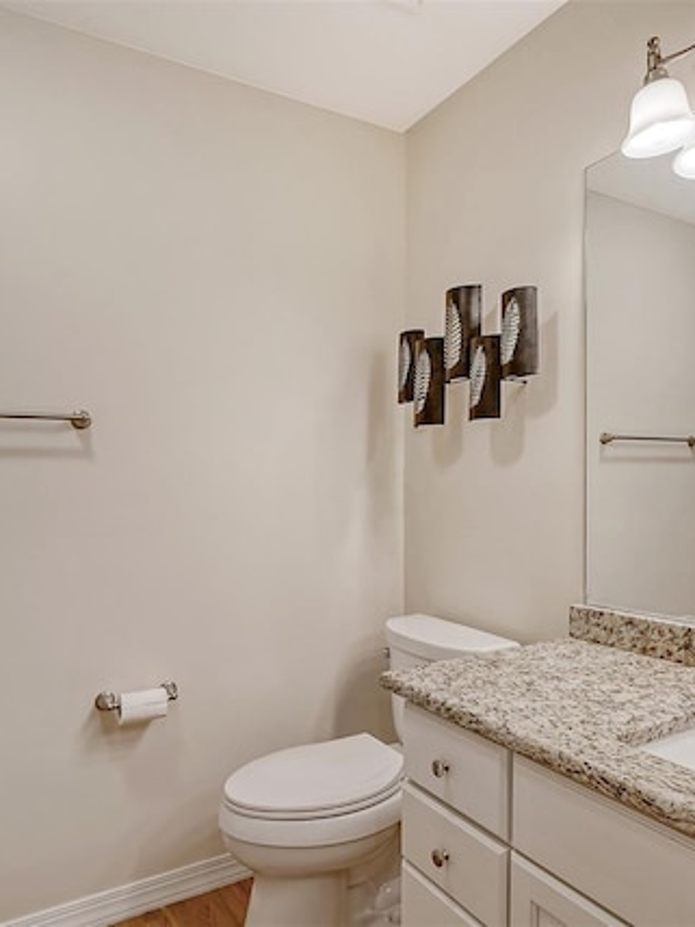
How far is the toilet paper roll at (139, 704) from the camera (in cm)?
175.6
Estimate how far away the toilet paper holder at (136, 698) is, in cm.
176.0
